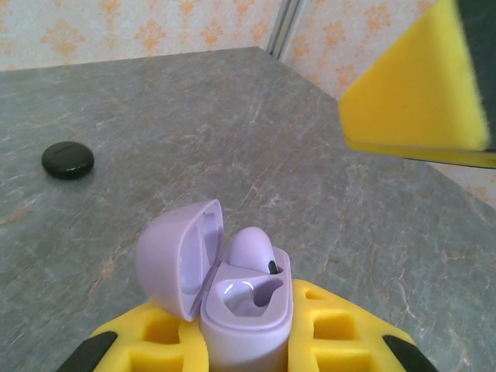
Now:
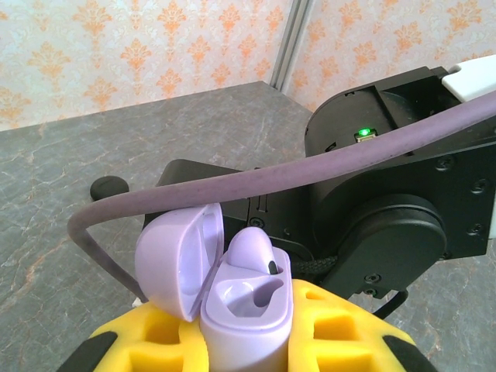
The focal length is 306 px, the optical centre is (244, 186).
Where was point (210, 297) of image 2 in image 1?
moved
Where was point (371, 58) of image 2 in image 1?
[385, 23]
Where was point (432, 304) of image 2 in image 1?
[455, 308]
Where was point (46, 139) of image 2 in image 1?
out of view
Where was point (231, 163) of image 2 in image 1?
[222, 135]
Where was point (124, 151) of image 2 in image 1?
[91, 113]
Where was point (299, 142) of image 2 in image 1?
[300, 116]
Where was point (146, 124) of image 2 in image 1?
[121, 83]
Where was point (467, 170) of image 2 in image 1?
moved
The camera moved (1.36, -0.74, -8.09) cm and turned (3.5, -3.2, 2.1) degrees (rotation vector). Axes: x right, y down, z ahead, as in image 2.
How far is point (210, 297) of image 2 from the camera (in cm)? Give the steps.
Same point in image 1: it moved, so can't triangulate
Depth ≈ 6.8 cm
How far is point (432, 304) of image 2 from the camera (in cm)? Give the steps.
Same point in image 1: (455, 308)
Lens distortion: small
With the camera's turn undone = (455, 308) rotated by (-3.5, 3.2, -2.1) degrees = (493, 327)
Parallax in x = 493 - 432 = 61 px
Pixels from centre = 493 - 244 = 249 px
Depth = (focal length * move right - pixels from centre * move ahead) / parallax = (306 * 1.36 - 249 * (-8.09)) / 61 = (416.16 - (-2014.41)) / 61 = 2430.57 / 61 = 39.8 cm
